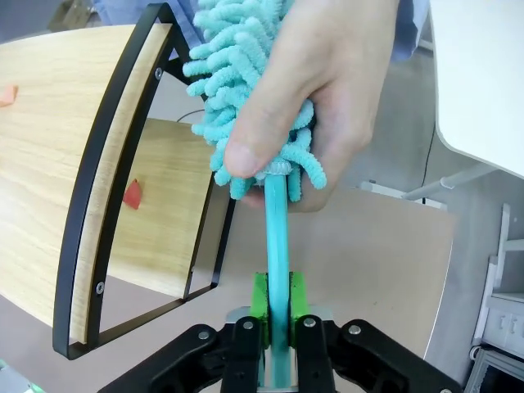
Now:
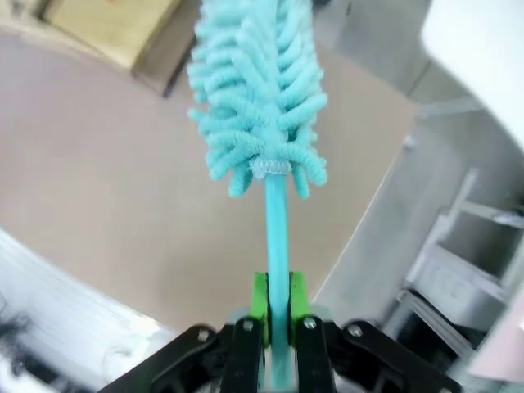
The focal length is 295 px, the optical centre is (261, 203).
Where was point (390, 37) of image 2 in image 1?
[390, 111]
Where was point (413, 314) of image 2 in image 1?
[488, 367]
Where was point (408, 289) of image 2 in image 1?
[479, 345]
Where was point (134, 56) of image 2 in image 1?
[185, 286]
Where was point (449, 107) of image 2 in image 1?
[472, 174]
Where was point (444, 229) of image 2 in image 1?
[497, 276]
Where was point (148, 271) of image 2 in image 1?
out of view
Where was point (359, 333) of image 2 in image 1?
on the gripper
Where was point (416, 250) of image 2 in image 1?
[476, 307]
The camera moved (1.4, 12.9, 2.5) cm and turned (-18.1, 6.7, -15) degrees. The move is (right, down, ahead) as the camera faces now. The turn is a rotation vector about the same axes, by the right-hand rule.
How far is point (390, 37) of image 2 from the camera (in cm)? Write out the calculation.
In image 1: (390, 111)
Lens distortion: too large to triangulate
Depth by eye ≈ 124.9 cm
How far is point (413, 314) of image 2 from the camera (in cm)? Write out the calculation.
In image 1: (488, 367)
Lens distortion: too large to triangulate
Depth by eye ≈ 131.6 cm
